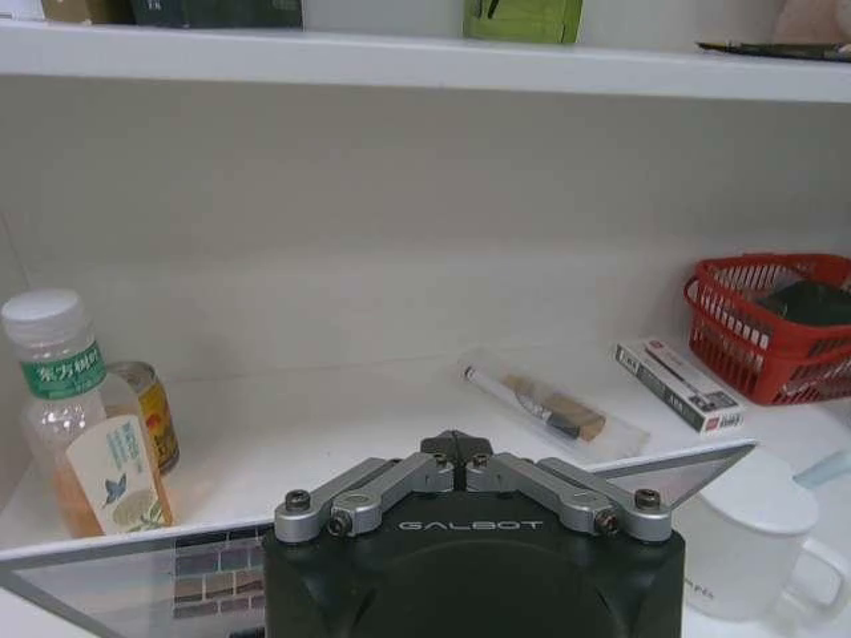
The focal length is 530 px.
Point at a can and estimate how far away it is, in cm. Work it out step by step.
Pixel: (137, 372)
Edge pixels: (127, 361), (177, 460)
Size in pixels = √((177 - 127)² + (460 - 361)²) = 111 px
Actual size ≈ 9.8 cm
Distance = focal length · actual size / size in pixels = 530 · 9.8 / 111 = 46.8 cm
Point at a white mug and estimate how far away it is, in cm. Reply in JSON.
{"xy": [746, 528], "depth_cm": 32.9}
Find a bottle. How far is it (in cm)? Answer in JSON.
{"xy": [81, 418], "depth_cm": 32.1}
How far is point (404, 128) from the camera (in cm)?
49.4
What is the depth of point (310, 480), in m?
0.462
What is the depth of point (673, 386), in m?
0.577
